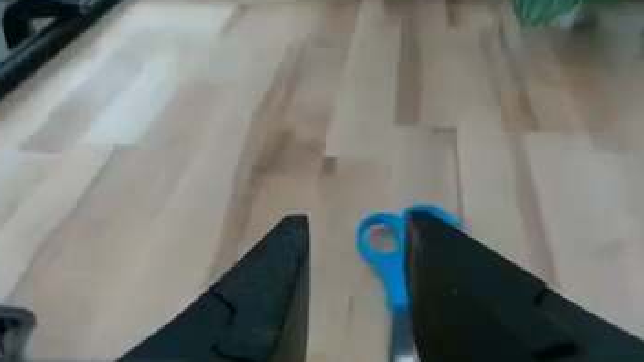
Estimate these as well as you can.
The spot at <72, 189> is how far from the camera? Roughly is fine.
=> 375 millimeters
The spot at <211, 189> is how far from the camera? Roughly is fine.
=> 371 millimeters
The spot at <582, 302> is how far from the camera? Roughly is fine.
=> 291 millimeters
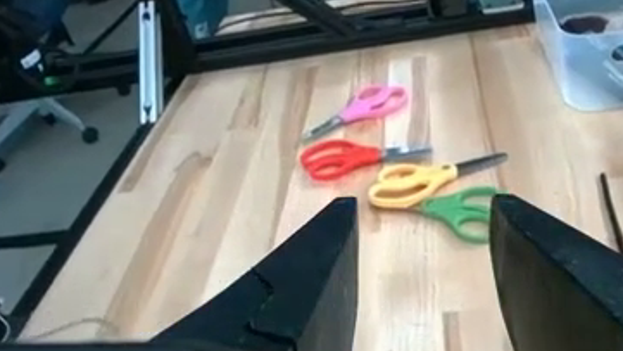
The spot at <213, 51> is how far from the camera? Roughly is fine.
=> 776 millimeters
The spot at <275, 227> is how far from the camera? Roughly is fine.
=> 482 millimeters
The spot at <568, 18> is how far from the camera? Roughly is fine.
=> 598 millimeters
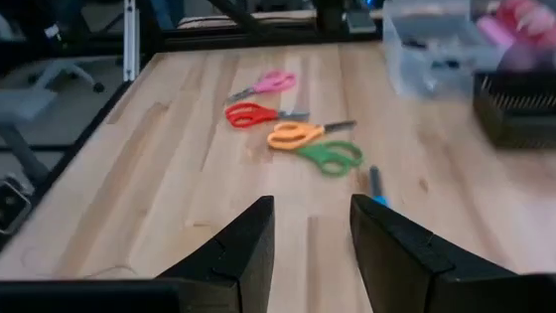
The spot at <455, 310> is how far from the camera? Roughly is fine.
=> 54 millimeters
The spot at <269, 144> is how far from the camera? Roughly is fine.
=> 421 millimeters
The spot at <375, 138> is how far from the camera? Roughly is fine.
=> 418 millimeters
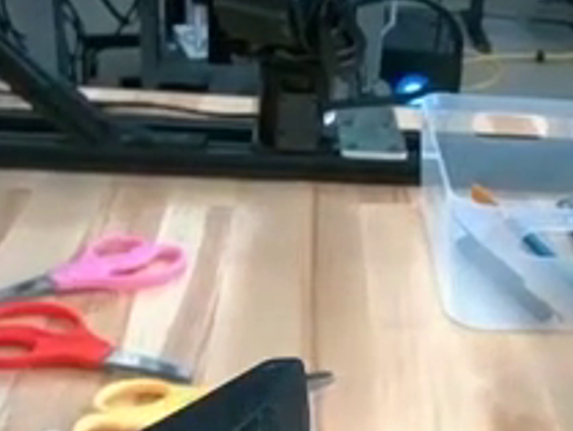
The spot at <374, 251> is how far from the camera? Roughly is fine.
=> 597 millimeters
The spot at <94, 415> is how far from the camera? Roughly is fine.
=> 428 millimeters
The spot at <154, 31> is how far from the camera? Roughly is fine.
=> 2765 millimeters
